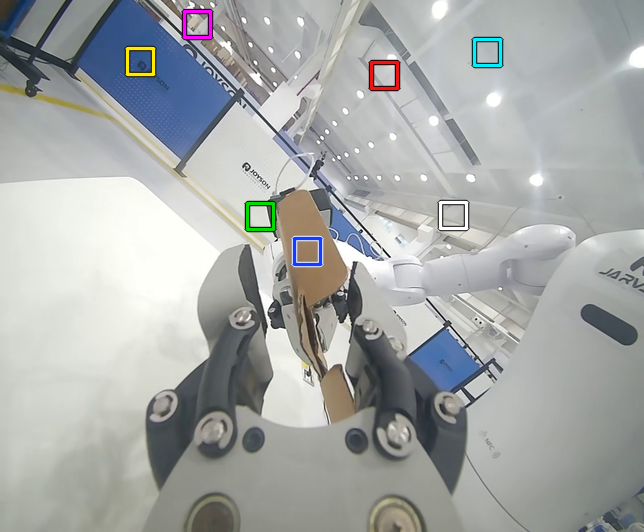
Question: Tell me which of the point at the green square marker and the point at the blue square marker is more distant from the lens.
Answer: point at the green square marker

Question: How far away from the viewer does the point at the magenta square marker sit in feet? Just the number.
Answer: 15.1

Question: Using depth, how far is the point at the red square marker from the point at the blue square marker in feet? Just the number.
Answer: 20.7

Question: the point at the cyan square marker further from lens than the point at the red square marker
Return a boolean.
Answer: false

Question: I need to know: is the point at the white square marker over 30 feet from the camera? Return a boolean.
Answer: false

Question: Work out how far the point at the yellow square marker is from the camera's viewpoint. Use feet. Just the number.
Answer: 7.5

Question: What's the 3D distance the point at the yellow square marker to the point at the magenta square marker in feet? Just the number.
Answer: 12.4

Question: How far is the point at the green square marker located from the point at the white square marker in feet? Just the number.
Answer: 18.1

